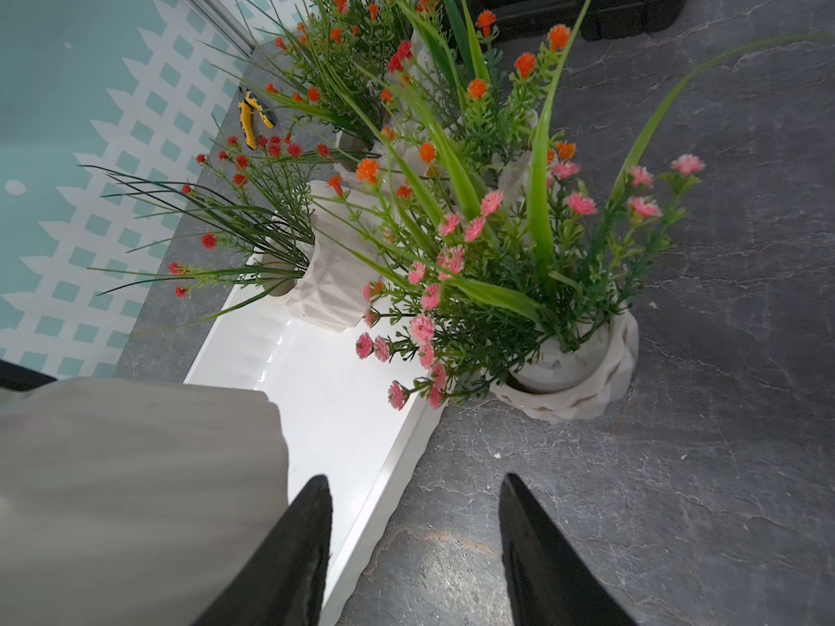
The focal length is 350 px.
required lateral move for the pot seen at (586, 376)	right
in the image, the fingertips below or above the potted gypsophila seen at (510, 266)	below
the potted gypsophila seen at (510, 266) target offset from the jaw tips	right 3.6cm, up 3.8cm, forward 6.9cm
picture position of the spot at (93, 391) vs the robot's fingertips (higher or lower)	higher
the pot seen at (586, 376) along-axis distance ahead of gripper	8.1cm
